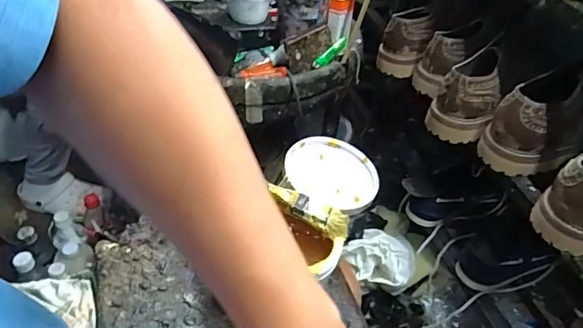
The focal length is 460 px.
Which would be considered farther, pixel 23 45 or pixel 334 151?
pixel 334 151

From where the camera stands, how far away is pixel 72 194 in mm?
1134

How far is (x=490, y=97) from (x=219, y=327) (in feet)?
1.570

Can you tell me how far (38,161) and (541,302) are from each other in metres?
1.108

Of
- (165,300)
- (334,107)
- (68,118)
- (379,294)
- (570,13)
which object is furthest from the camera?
(334,107)

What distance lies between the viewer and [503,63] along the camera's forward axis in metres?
0.650

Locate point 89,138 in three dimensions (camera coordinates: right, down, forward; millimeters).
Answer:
(-102, -13, 231)

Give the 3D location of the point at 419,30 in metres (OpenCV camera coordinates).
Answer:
(0.216, -0.226, 0.777)

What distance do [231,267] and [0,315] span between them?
12.0cm

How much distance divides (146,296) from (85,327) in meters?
0.057

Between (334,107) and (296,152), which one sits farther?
(334,107)

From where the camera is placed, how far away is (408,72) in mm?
801

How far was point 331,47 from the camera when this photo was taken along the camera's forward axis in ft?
2.421

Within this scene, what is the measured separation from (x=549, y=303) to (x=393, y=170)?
374mm

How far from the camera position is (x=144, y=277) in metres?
0.447

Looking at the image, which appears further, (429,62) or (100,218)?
(100,218)

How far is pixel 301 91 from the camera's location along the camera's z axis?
27.60 inches

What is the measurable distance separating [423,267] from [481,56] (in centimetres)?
41.2

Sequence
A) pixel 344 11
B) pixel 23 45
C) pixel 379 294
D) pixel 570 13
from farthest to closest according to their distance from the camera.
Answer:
pixel 379 294 > pixel 344 11 > pixel 570 13 > pixel 23 45

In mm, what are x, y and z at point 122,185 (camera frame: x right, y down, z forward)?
(-93, 12, 254)

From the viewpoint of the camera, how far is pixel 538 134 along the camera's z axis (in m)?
0.582

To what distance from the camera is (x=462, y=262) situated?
765mm

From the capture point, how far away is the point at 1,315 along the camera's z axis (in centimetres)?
23.3
